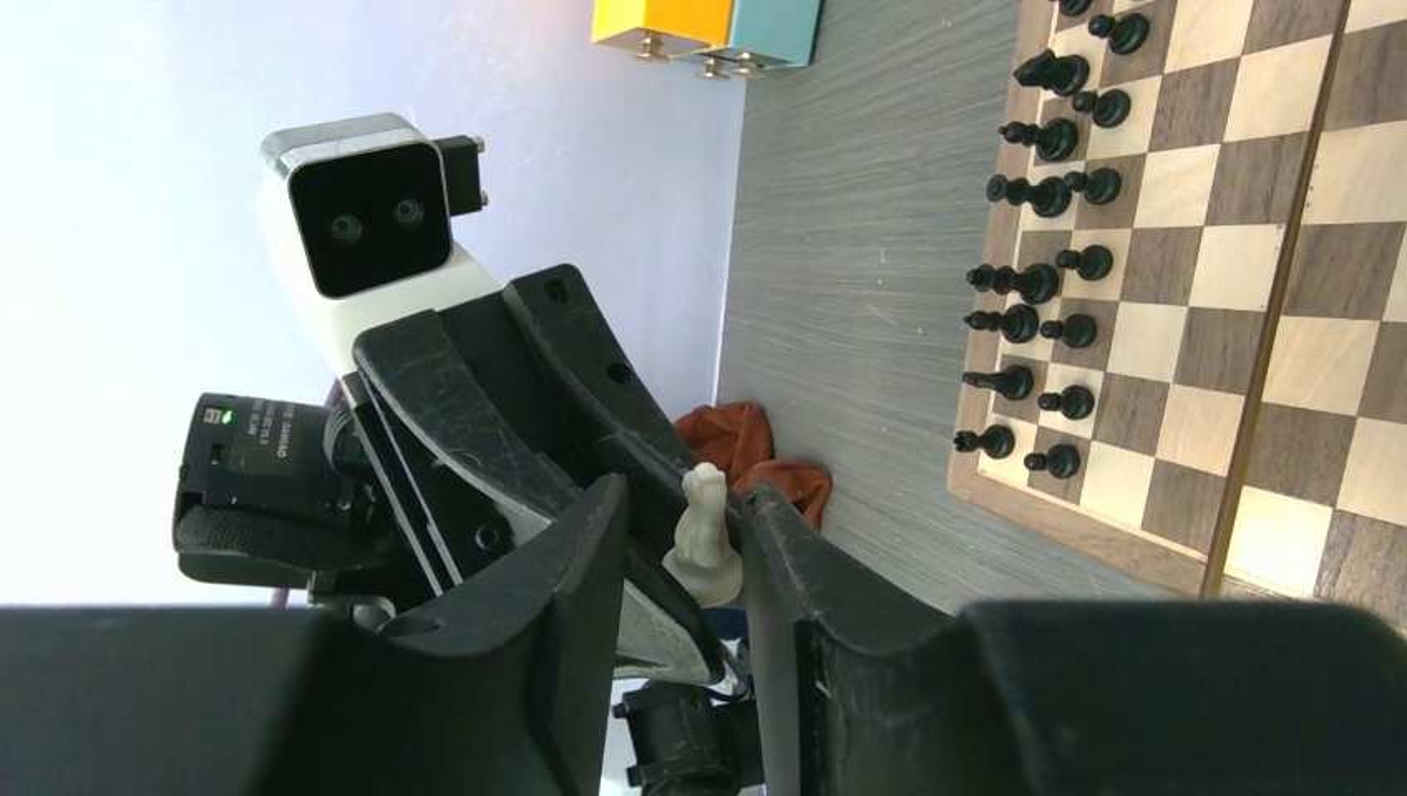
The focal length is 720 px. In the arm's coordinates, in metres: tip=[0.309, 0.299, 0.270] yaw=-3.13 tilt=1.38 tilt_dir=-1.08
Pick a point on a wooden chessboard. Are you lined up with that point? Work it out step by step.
Wooden chessboard: pixel (1233, 496)
Going straight down, the gripper lands at: (1312, 507)
Error right in the image: about -0.025 m
Error up in the image: about 0.005 m
Image right, in the arm's axes = (cos(yaw), sin(yaw)) = (cos(-3.13), sin(-3.13)) = (-1.000, -0.012)
Image up, in the arm's axes = (-sin(yaw), cos(yaw)) = (0.012, -1.000)
Move = error right * image right + error up * image up = -0.025 * (-1.000, -0.012) + 0.005 * (0.012, -1.000) = (0.025, -0.005) m
New position = tip + move = (0.309, 0.299) + (0.025, -0.005) = (0.334, 0.294) m
Distance to move = sqrt(0.025^2 + (-0.005)^2) = 0.025 m
Lined up (within 0.02 m)? 0.025 >= 0.02, so no
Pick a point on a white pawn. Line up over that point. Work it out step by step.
White pawn: pixel (701, 559)
Going straight down, the gripper lands at: (1312, 507)
Error right in the image: about 0.004 m
Error up in the image: about -0.013 m
Image right, in the arm's axes = (cos(yaw), sin(yaw)) = (cos(-3.13), sin(-3.13)) = (-1.000, -0.012)
Image up, in the arm's axes = (-sin(yaw), cos(yaw)) = (0.012, -1.000)
Move = error right * image right + error up * image up = 0.004 * (-1.000, -0.012) + (-0.013) * (0.012, -1.000) = (-0.004, 0.013) m
New position = tip + move = (0.309, 0.299) + (-0.004, 0.013) = (0.305, 0.312) m
Distance to move = sqrt((-0.004)^2 + 0.013^2) = 0.014 m
Already lined up (within 0.02 m)? 0.014 < 0.02, so yes
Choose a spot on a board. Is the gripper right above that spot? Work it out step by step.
Board: pixel (1223, 78)
Going straight down, the gripper lands at: (1312, 507)
Error right in the image: about -0.003 m
Error up in the image: about 0.160 m
Image right, in the arm's axes = (cos(yaw), sin(yaw)) = (cos(-3.13), sin(-3.13)) = (-1.000, -0.012)
Image up, in the arm's axes = (-sin(yaw), cos(yaw)) = (0.012, -1.000)
Move = error right * image right + error up * image up = -0.003 * (-1.000, -0.012) + 0.160 * (0.012, -1.000) = (0.005, -0.160) m
New position = tip + move = (0.309, 0.299) + (0.005, -0.160) = (0.314, 0.139) m
Distance to move = sqrt(0.005^2 + (-0.160)^2) = 0.160 m
Lined up (within 0.02 m)? 0.160 >= 0.02, so no
